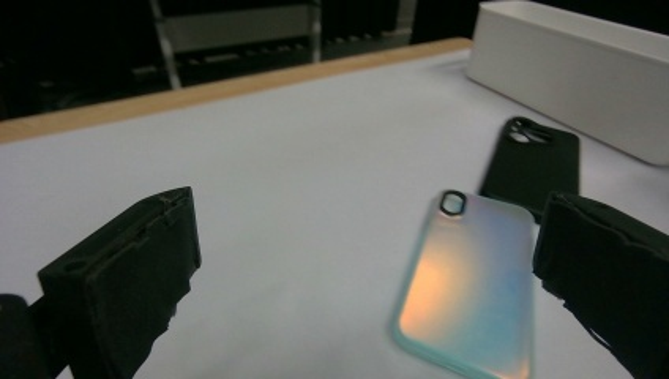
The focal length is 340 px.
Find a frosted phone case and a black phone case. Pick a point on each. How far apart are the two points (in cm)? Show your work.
Frosted phone case: at (463, 324), depth ≈ 20.5 cm
Black phone case: at (532, 168), depth ≈ 31.7 cm
Gap across the image ≈ 14.7 cm
Depth gap = 31.7 − 20.5 = 11.2 cm
Distance = √(gap across the image² + depth gap²) = √(14.7² + 11.2²) = 18.5 cm
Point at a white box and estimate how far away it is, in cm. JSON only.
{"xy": [571, 63], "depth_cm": 36.9}
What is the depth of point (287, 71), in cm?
53.8
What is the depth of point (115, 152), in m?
0.320
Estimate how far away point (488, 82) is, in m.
0.465
